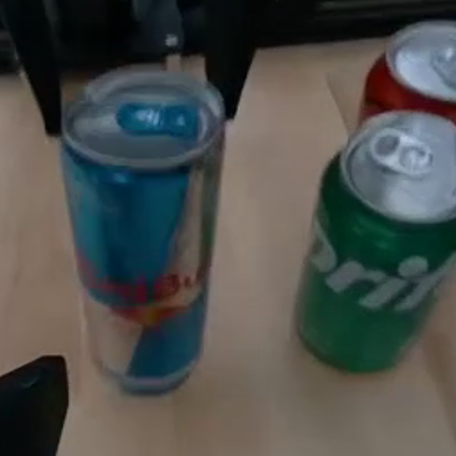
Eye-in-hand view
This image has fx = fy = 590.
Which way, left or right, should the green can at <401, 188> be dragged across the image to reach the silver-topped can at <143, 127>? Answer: Left.
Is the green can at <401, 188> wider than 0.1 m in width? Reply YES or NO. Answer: NO.
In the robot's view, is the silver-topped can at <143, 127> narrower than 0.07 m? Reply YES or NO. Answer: YES.
